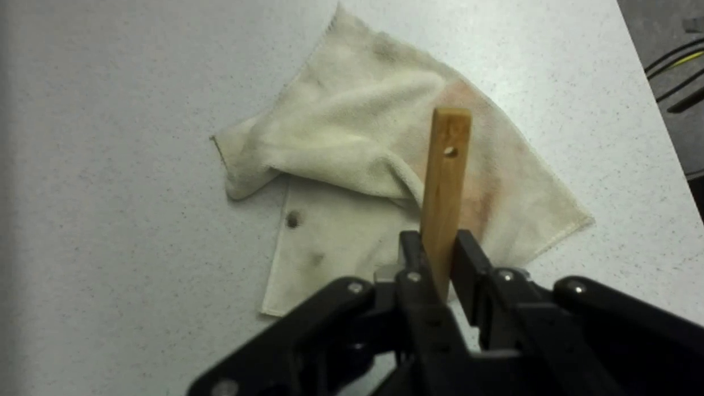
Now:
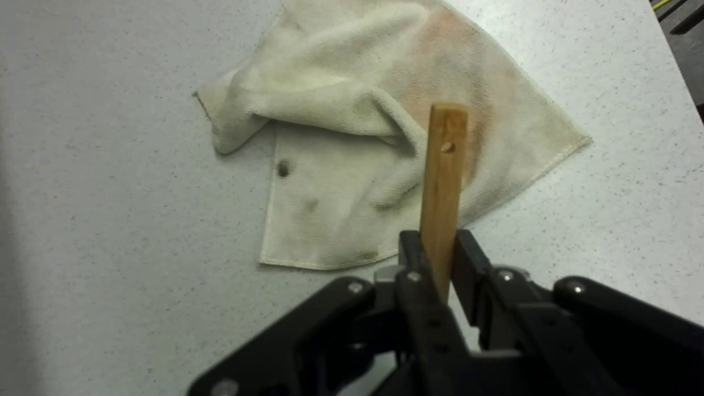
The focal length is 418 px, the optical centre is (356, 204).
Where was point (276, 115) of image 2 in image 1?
[292, 170]
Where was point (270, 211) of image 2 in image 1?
[276, 260]
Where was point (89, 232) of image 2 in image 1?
[91, 265]
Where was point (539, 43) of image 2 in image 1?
[548, 122]
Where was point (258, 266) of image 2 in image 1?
[258, 315]
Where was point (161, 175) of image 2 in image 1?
[170, 214]
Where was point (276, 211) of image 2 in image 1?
[282, 260]
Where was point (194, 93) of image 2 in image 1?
[212, 136]
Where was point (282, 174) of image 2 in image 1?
[291, 224]
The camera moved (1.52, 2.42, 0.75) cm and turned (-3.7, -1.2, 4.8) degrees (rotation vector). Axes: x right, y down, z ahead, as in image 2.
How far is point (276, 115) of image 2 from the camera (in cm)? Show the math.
Match in image 1: (292, 170)
Lens distortion: small
Corrected for the turn = (292, 170) rotated by (3.7, 1.2, -4.8) degrees = (297, 148)
Parallax in y = 148 - 115 = 33 px
Pixels from centre = 148 - 204 = -56 px
Depth = (focal length × move down - pixels from centre × move ahead) / parallax = (418 × 2.42 - (-56) × 0.75) / 33 = (1011.56 - (-42)) / 33 = 1053.56 / 33 = 31.9 cm
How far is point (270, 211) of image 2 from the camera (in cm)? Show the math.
Match in image 1: (276, 260)
Lens distortion: small
Corrected for the turn = (276, 260) rotated by (3.7, 1.2, -4.8) degrees = (289, 239)
Parallax in y = 239 - 211 = 28 px
Pixels from centre = 239 - 204 = 35 px
Depth = (focal length × move down - pixels from centre × move ahead) / parallax = (418 × 2.42 - 35 × 0.75) / 28 = (1011.56 - 26.25) / 28 = 985.31 / 28 = 35.2 cm
